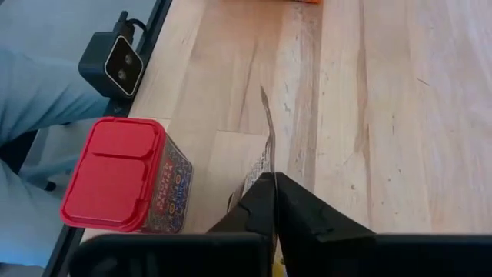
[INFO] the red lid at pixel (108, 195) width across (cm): 5
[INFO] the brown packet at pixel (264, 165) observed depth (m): 0.22
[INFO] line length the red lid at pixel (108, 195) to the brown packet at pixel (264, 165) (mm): 123
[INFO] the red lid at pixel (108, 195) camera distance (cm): 13
